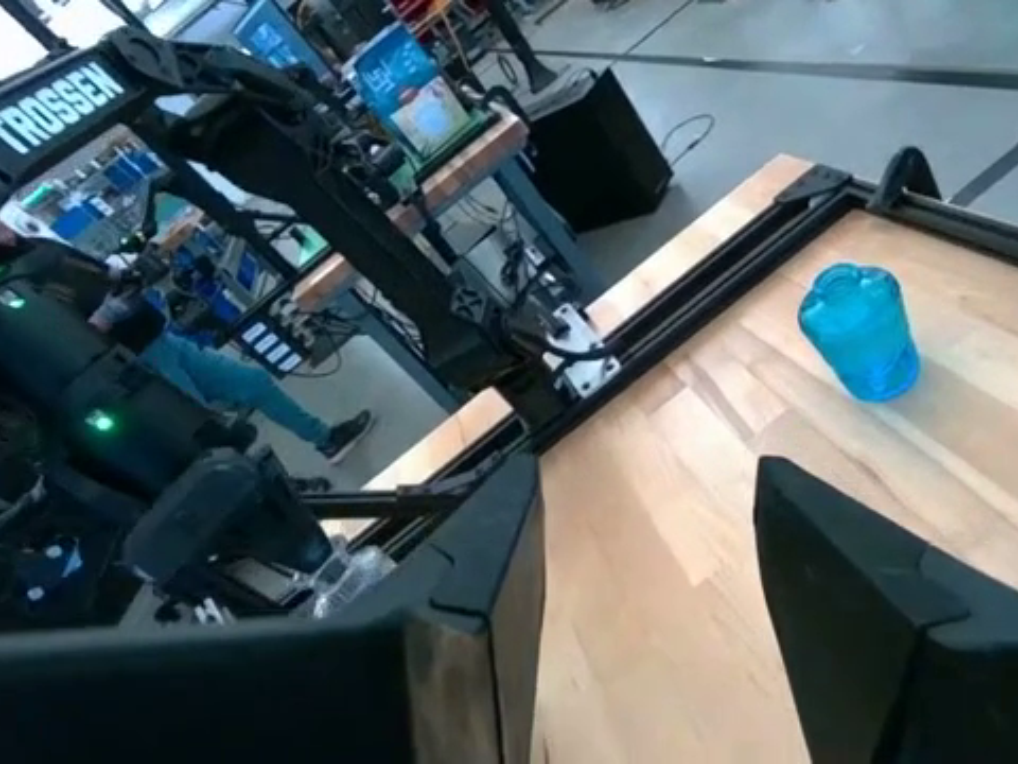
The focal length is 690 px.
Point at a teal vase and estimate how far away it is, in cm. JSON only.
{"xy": [862, 330], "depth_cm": 46.2}
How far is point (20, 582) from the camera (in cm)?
29.6
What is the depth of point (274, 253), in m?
2.021
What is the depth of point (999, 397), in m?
0.450
